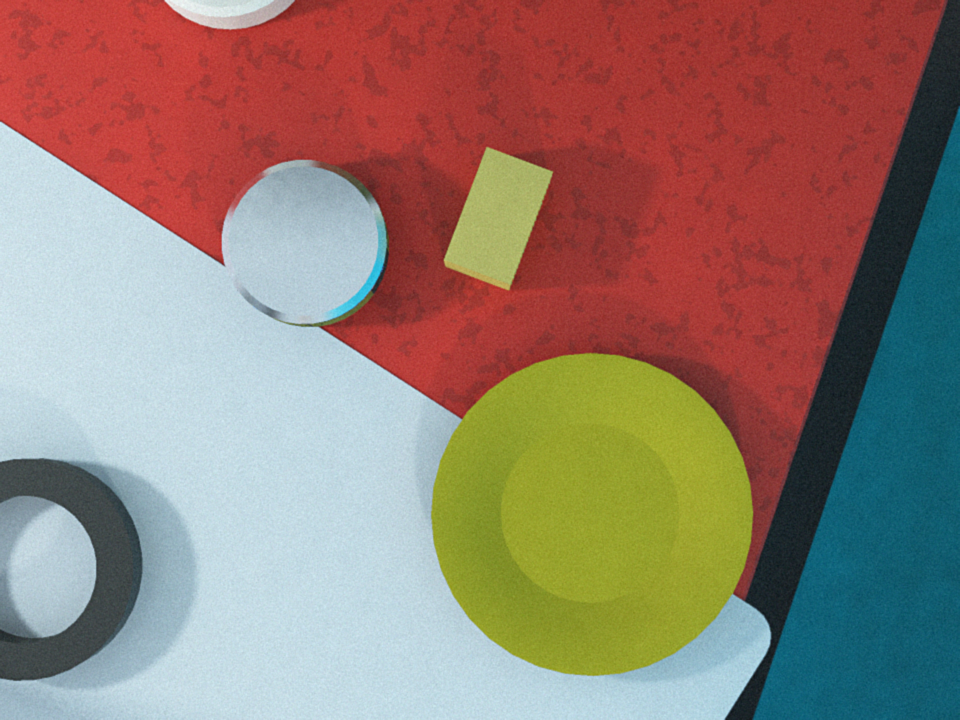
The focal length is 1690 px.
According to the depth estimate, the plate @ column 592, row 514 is 89.0 cm from the camera.
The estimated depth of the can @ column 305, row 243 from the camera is 86.5 cm.
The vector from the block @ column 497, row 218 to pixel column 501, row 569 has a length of 18.4 cm.
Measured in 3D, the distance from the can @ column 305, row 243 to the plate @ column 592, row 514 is 20.7 cm.
